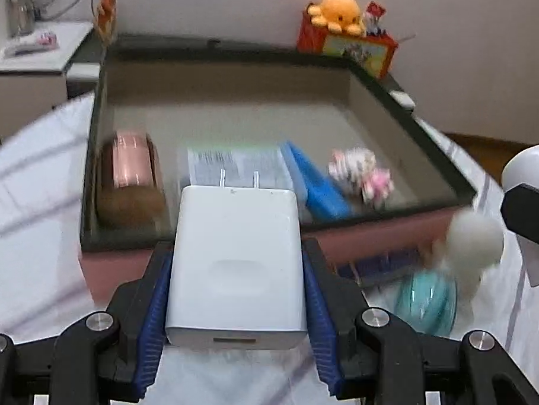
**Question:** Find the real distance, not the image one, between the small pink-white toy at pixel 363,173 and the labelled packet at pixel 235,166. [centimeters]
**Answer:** 10.5 centimeters

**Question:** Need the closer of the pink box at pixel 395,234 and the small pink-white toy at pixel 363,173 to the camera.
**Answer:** the pink box

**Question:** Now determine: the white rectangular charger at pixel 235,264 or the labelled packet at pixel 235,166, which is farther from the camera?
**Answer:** the labelled packet

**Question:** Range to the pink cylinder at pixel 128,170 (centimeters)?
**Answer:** 22.7 centimeters

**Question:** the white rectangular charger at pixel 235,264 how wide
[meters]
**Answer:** 0.038 meters

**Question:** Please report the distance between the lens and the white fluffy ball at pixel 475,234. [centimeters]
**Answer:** 20.5 centimeters

